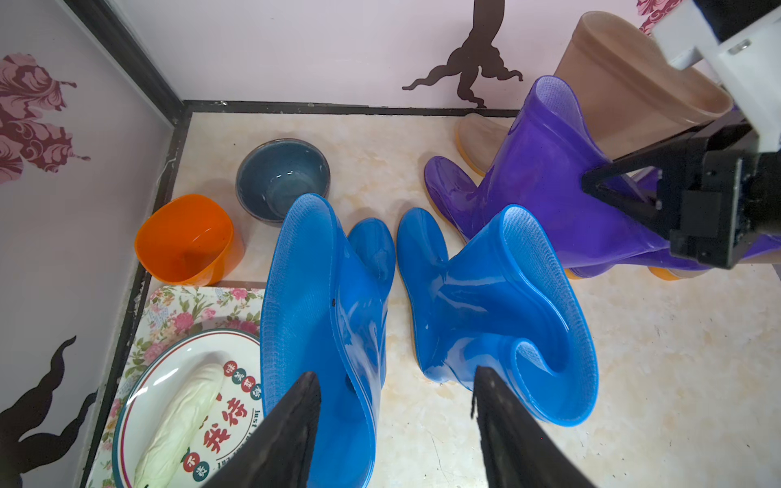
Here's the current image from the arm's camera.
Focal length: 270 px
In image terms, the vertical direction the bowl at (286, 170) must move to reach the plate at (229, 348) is down.
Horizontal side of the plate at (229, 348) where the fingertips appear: right
